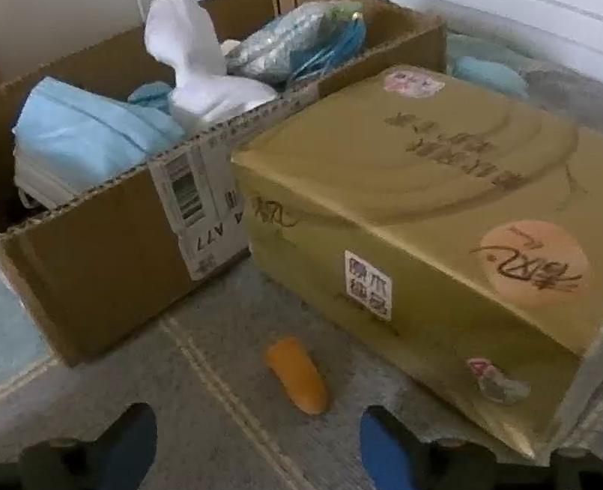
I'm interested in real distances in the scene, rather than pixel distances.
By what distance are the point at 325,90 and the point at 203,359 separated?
11.3 centimetres

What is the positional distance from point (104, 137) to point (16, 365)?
101mm

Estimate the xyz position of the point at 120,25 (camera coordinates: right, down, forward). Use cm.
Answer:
(-30.5, -38.5, 88.2)

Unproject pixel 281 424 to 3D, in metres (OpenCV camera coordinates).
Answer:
(-0.006, 0.058, 0.176)

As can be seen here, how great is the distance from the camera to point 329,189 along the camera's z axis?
0.543 feet

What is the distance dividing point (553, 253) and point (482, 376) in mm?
39

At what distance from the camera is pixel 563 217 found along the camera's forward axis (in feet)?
0.47

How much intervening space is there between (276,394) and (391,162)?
0.280 feet

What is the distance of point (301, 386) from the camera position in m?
0.18

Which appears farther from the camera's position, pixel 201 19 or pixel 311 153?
pixel 201 19

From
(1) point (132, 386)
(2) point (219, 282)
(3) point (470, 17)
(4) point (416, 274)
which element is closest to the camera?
(4) point (416, 274)

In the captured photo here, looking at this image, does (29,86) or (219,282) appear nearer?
(219,282)

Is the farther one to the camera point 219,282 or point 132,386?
point 219,282

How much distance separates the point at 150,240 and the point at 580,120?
237 mm

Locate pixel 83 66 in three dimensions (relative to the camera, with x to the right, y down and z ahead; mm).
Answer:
(-115, -98, 273)

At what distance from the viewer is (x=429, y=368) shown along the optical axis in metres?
0.17

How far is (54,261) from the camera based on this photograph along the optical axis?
0.549 ft

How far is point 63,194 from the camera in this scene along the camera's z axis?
20.5 cm

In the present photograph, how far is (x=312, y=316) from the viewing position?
0.21 metres

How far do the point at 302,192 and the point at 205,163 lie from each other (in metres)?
0.04

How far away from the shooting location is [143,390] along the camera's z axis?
0.19m

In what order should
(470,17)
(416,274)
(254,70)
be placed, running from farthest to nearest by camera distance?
(470,17), (254,70), (416,274)

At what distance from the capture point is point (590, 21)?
323 mm
